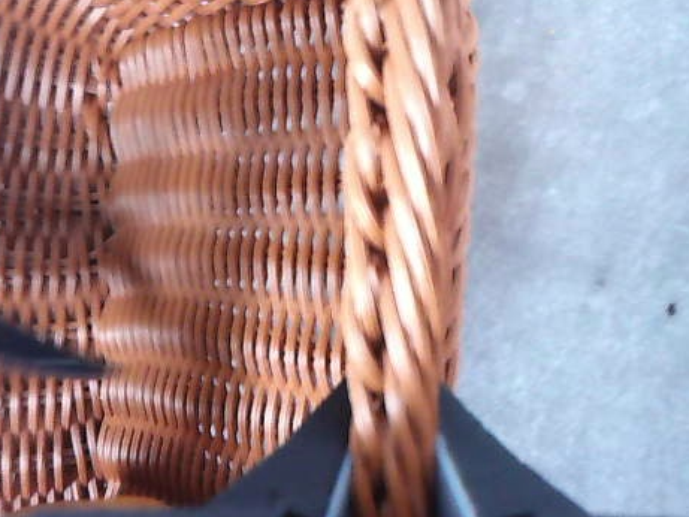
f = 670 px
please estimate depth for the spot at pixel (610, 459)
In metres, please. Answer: About 0.214 metres.
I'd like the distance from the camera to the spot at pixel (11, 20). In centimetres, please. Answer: Depth: 24.4 centimetres.
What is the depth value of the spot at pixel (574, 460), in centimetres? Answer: It's about 22.1 centimetres away.
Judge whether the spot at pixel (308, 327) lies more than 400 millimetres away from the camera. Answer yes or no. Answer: No.
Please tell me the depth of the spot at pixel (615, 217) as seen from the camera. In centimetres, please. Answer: The camera is 22.6 centimetres from the spot at pixel (615, 217).
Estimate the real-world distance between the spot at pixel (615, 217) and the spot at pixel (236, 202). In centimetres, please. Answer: The distance is about 12.8 centimetres.
